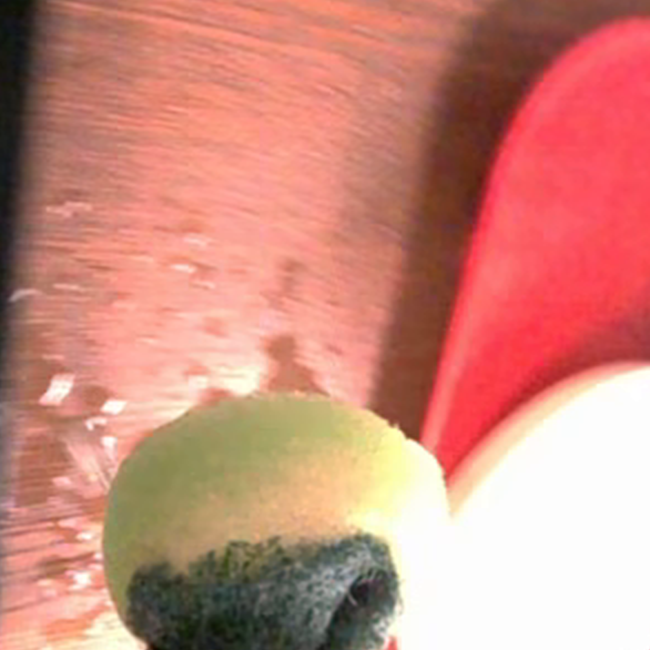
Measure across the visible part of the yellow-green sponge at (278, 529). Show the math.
Actual size ~ 3.7 cm
Opposite edges: (147, 643), (395, 429)
Size in pixels = sqrt((395 - 147)**2 + (643 - 429)**2) = 328 px
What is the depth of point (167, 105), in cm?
17.4
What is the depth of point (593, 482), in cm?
29.8
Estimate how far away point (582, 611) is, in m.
0.335
